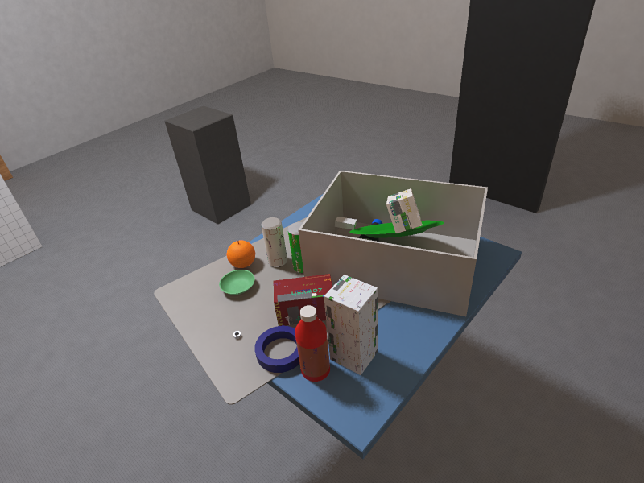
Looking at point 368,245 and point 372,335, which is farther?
point 368,245

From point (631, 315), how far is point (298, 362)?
170.5cm

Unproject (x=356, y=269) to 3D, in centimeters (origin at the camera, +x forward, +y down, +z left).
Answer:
(102.8, 6.6, -8.1)

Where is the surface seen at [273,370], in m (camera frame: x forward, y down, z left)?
(0.906, 0.269, 0.102)

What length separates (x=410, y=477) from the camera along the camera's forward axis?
1422 mm

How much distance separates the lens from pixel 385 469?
144.8cm

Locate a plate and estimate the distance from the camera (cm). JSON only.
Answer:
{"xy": [390, 229], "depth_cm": 117.3}

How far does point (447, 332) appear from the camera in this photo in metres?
0.963

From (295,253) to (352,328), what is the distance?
1.144 feet

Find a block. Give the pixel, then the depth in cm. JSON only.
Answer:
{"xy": [345, 223], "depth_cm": 116.0}

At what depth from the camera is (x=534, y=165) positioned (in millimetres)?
2408

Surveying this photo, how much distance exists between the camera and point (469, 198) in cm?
114.0

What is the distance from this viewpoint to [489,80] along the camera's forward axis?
7.688 feet

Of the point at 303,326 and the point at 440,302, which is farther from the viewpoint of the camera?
the point at 440,302

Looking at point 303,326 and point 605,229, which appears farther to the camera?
point 605,229

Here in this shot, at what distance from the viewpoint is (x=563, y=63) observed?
2.069 meters

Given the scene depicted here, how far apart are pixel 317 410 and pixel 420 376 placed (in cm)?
21.9

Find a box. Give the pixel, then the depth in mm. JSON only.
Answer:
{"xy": [300, 297], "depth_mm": 969}

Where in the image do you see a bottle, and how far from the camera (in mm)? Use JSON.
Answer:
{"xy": [312, 345], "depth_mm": 820}

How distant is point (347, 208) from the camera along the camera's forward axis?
4.271 feet

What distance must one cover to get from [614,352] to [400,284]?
1284 mm
